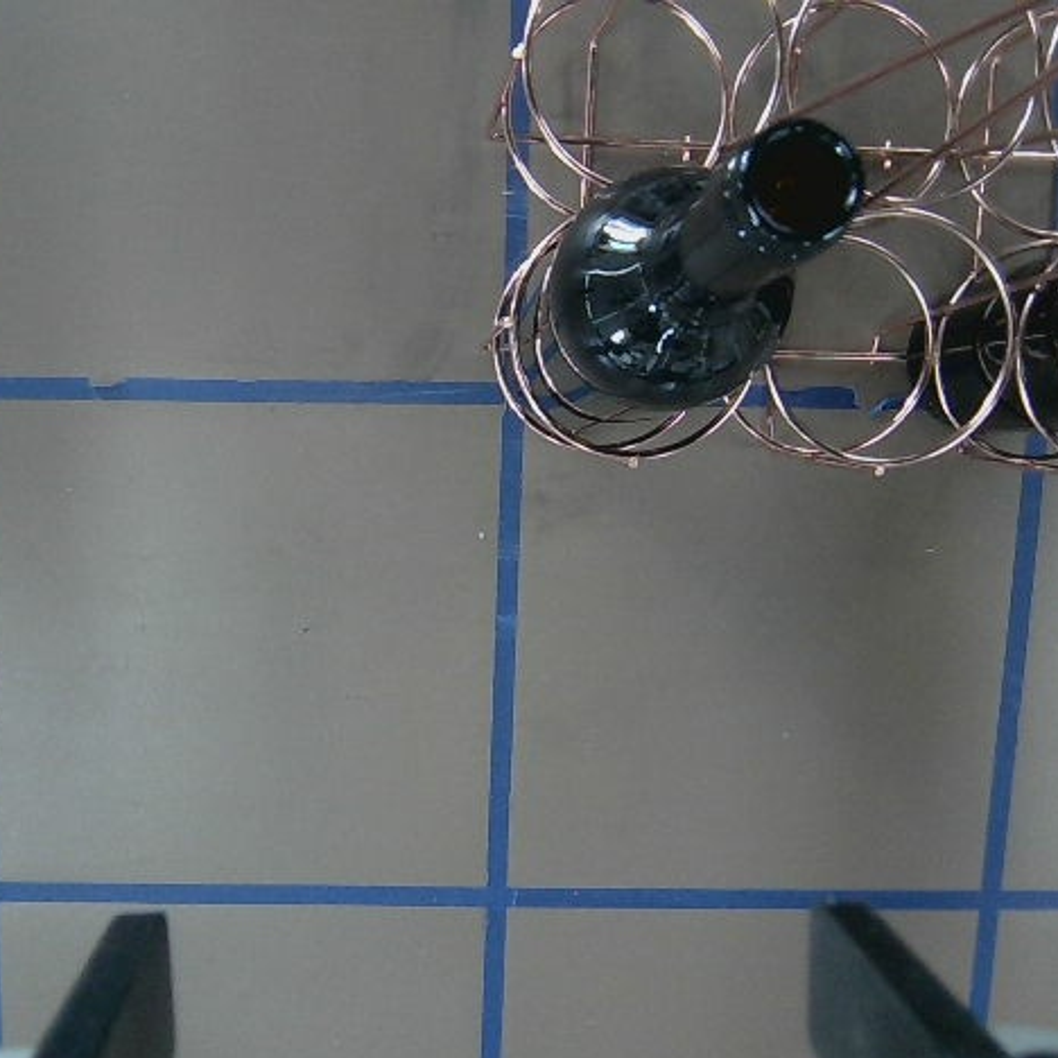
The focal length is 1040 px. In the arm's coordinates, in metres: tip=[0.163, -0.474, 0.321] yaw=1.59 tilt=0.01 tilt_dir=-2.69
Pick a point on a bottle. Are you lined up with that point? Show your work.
Bottle: pixel (668, 299)
Going straight down, the gripper lands at: (437, 611)
Offset right in the image ≈ 0.060 m
Offset up in the image ≈ 0.113 m
Image right, in the arm's axes = (cos(yaw), sin(yaw)) = (cos(1.59), sin(1.59)) = (-0.019, 1.000)
Image up, in the arm's axes = (-sin(yaw), cos(yaw)) = (-1.000, -0.019)
Move = offset right × image right + offset up × image up = 0.060 × (-0.019, 1.000) + 0.113 × (-1.000, -0.019) = (-0.114, 0.058) m
New position = tip + move = (0.163, -0.474) + (-0.114, 0.058) = (0.049, -0.416) m
Length of the move = √((-0.114)² + 0.058²) = 0.128 m
Lined up (within 0.02 m)? 0.128 ≥ 0.02, so no
